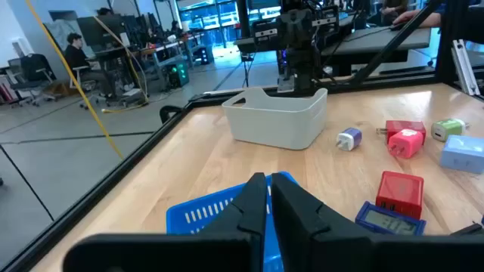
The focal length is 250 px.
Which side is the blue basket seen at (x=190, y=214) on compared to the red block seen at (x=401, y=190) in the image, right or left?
Left.
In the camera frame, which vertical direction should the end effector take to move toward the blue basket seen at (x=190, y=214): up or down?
Down.
